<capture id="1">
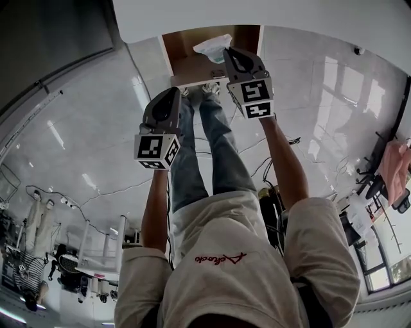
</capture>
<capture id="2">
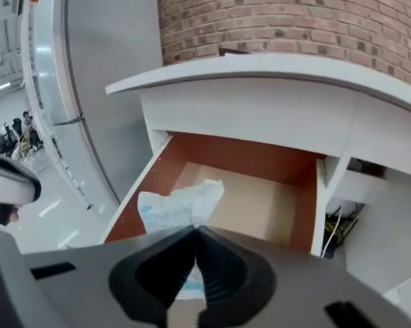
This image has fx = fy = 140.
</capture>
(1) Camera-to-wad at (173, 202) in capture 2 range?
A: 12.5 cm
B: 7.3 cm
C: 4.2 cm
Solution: A
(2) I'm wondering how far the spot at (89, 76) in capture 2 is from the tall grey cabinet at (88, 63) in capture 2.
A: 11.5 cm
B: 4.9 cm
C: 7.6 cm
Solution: B
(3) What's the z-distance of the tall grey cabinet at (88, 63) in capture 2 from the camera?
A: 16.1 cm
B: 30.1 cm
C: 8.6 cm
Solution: B
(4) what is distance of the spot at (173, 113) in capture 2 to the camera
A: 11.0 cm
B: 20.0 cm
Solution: B
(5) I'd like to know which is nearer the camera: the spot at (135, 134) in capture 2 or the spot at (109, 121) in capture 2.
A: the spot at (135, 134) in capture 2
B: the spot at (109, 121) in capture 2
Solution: B
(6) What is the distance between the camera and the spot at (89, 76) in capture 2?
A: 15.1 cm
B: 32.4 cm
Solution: B
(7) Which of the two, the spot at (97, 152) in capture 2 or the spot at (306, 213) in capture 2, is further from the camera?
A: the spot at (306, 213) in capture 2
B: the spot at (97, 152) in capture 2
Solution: B
